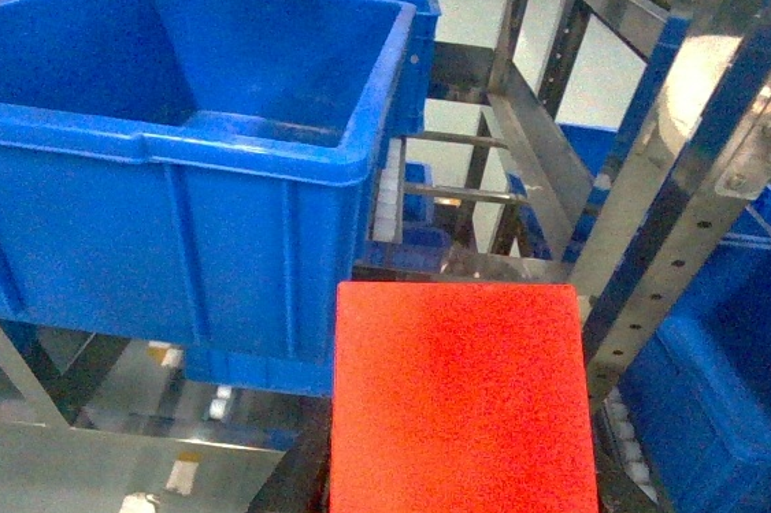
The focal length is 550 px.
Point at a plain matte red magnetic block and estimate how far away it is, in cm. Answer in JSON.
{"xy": [459, 415], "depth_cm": 7.3}
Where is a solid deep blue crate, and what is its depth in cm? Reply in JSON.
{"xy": [160, 148], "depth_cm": 27.4}
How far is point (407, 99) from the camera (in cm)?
75.9
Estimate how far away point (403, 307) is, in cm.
7.7
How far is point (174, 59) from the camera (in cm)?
70.0
